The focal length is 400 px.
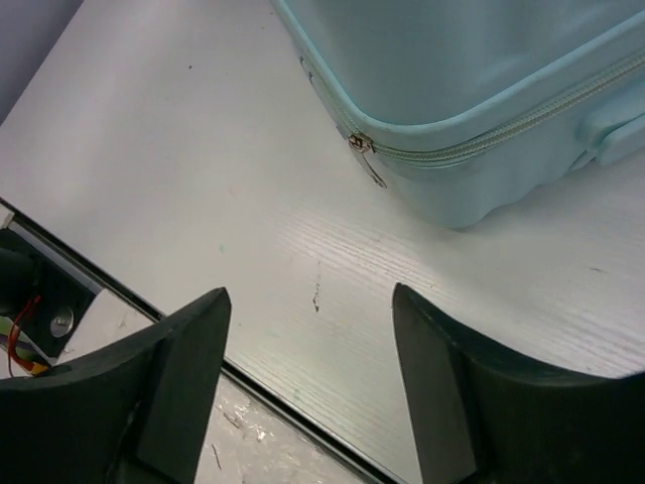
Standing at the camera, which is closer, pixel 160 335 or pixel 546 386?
pixel 546 386

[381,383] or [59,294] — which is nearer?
[381,383]

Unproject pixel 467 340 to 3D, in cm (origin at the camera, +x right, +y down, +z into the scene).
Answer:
(3.1, 2.2, 9.2)

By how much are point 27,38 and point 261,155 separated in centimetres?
47.3

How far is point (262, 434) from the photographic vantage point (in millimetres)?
276

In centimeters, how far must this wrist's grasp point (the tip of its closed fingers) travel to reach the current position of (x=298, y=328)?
15.4

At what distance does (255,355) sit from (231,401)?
0.04m

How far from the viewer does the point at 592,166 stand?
26.0 centimetres

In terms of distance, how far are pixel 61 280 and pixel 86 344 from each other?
0.09 metres

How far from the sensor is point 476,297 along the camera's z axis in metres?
0.26

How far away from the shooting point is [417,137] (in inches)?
6.13

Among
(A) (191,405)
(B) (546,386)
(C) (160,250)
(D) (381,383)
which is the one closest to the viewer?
(B) (546,386)

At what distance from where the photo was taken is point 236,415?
0.944 feet

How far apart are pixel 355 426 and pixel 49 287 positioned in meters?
0.35

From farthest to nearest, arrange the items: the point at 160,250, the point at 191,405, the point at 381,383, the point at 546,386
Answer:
the point at 160,250, the point at 381,383, the point at 191,405, the point at 546,386

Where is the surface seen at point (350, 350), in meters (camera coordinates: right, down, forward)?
(0.013, 0.073, 0.277)

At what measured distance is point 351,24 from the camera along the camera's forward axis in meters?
0.13

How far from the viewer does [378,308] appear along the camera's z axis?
0.28 metres

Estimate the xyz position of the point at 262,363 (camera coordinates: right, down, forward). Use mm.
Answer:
(-51, 88, 296)

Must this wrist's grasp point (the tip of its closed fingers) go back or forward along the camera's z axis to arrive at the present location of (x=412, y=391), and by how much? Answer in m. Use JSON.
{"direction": "back", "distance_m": 0.029}

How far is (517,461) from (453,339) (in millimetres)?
34

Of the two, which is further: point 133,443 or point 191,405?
point 191,405

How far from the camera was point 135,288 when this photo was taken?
364 mm

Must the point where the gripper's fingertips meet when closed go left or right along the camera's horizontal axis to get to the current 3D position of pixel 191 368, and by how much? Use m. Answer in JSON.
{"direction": "left", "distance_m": 0.032}

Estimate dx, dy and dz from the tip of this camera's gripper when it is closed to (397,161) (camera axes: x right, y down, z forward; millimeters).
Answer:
(34, -56, 25)

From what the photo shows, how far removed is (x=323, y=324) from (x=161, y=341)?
0.672 ft

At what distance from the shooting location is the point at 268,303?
311mm
